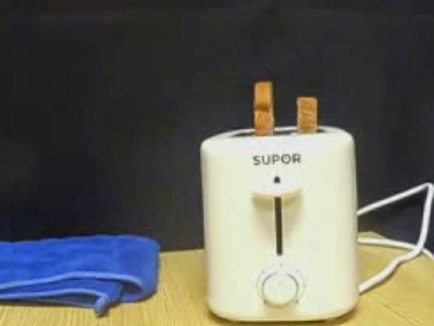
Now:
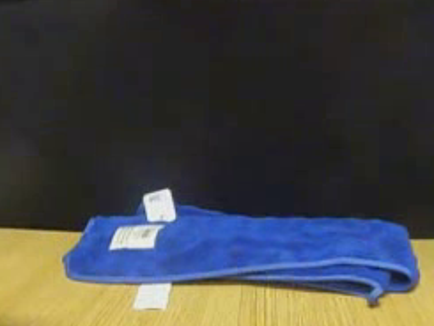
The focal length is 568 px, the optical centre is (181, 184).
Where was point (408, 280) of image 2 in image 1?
[140, 289]
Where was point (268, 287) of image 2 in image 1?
[4, 305]
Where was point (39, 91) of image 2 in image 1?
out of view
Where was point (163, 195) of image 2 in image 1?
out of view
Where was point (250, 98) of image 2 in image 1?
out of view
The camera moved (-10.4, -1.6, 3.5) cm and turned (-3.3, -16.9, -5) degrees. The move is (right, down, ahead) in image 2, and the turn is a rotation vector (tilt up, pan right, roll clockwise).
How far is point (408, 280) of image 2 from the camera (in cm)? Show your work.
Match in image 1: (140, 289)
Lens distortion: too large to triangulate
Estimated depth: about 50.6 cm
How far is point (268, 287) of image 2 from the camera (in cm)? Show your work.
Match in image 1: (4, 305)
Lens distortion: too large to triangulate
Estimated depth: about 53.5 cm
